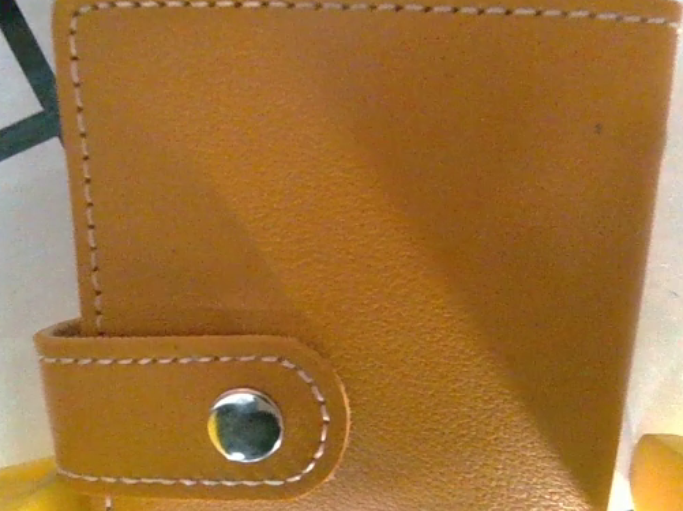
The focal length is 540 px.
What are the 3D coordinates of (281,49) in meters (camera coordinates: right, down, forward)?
(-0.007, -0.024, 0.063)

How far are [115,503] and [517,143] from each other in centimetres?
7.1

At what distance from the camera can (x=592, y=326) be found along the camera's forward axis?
69mm

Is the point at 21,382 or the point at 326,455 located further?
the point at 21,382

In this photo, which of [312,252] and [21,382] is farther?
[21,382]

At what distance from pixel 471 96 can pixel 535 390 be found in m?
0.039

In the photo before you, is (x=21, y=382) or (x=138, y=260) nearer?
(x=138, y=260)

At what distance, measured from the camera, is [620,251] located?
0.067 meters

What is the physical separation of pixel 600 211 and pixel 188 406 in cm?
5.7

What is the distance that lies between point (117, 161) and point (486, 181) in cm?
4.4

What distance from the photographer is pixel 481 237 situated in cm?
6.7

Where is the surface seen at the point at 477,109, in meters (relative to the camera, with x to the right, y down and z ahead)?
(0.016, -0.017, 0.064)

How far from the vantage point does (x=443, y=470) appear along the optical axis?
7.3cm

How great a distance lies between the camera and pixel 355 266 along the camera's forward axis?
0.067 meters

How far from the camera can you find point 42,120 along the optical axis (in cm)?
8.0

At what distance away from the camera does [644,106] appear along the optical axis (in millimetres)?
63

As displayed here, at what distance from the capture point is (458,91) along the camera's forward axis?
0.063m

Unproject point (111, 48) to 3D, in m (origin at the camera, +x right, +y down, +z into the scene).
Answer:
(-0.026, -0.024, 0.063)

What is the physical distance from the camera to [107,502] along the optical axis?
0.074 metres

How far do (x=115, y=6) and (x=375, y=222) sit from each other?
0.039 meters

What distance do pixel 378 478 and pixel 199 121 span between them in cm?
5.2
